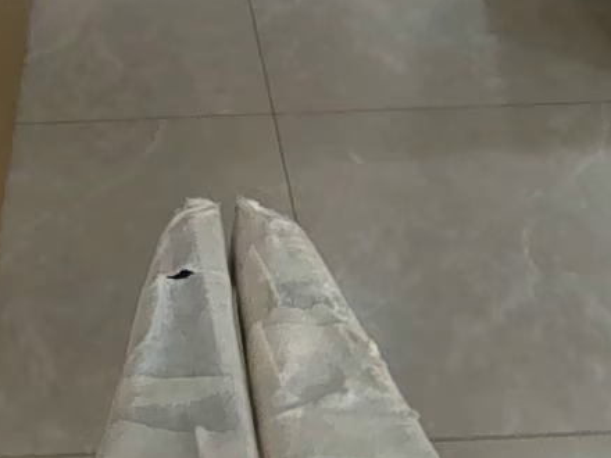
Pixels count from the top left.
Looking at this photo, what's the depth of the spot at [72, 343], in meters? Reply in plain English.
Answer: The range from the camera to the spot at [72, 343] is 1.03 meters.
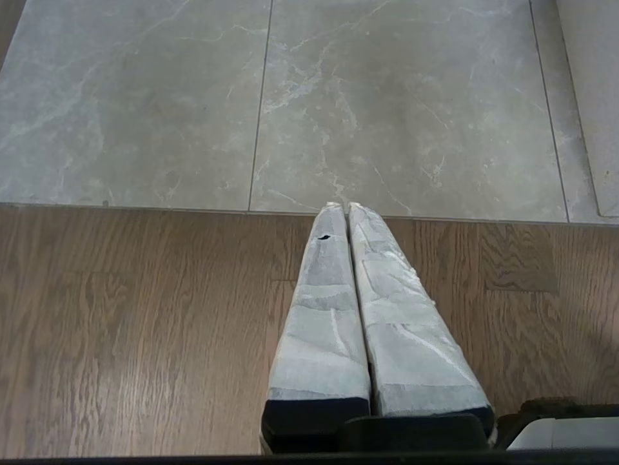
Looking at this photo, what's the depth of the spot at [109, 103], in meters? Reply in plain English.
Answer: The range from the camera to the spot at [109, 103] is 0.90 meters.
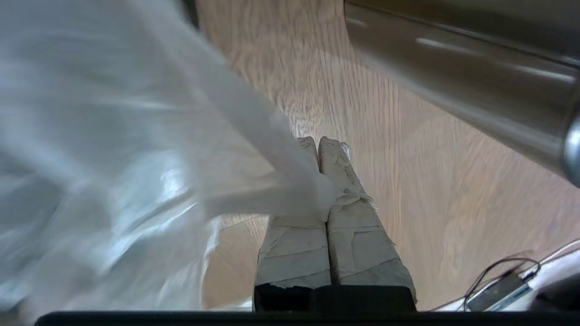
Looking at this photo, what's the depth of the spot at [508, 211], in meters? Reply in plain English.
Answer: The range from the camera to the spot at [508, 211] is 0.77 meters.
